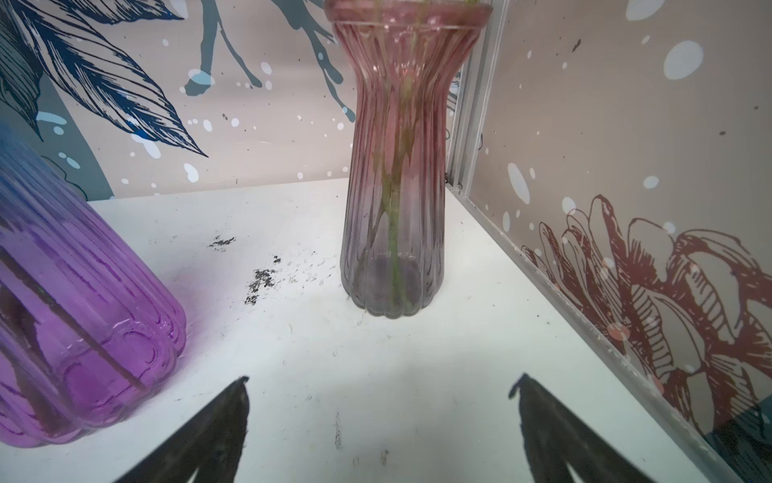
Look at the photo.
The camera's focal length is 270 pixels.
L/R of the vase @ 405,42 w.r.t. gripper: Right.
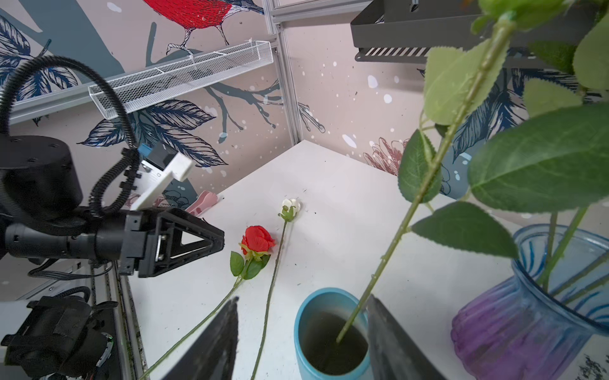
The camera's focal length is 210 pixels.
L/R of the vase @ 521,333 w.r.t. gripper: Right.
